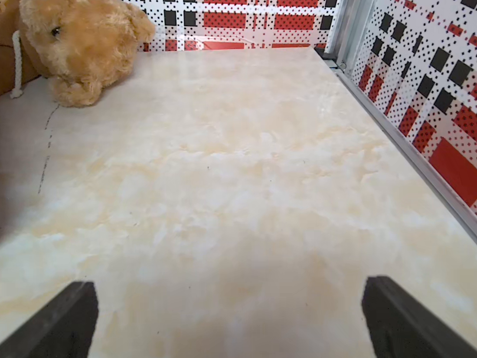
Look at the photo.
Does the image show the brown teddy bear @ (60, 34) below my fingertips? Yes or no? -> no
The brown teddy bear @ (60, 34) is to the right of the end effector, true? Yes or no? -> no
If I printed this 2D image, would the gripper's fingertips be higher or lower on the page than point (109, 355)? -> higher
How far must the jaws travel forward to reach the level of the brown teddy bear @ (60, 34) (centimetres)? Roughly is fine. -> about 26 cm
